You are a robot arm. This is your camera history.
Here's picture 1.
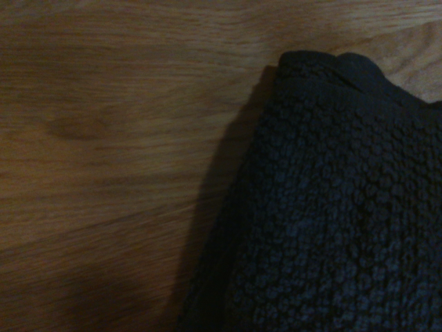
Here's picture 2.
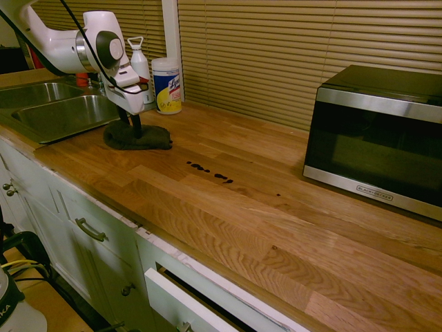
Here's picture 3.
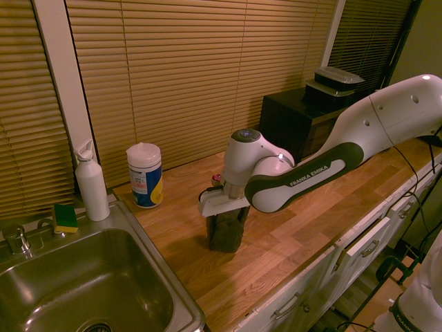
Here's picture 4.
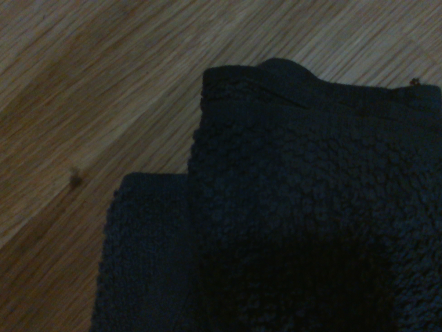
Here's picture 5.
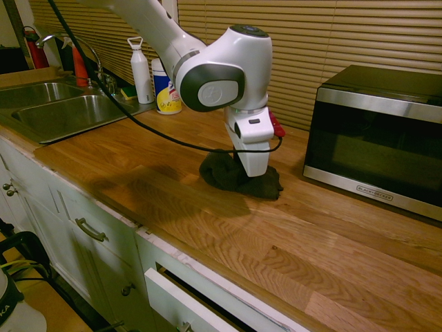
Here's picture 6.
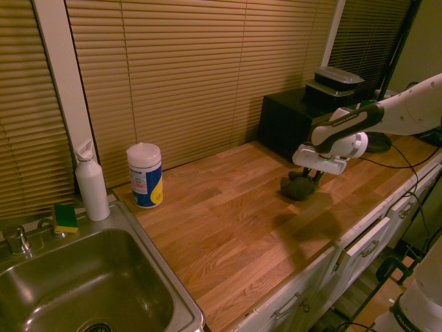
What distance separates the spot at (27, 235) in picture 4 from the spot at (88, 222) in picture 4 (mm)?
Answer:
37 millimeters
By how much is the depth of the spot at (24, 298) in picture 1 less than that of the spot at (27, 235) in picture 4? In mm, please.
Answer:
63 millimeters
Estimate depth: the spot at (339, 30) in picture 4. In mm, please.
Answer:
225 millimeters
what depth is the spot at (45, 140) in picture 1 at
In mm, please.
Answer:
188 millimeters
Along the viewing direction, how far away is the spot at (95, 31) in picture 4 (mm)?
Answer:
247 millimeters
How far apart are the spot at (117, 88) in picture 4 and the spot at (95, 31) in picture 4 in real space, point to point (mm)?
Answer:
38 millimeters
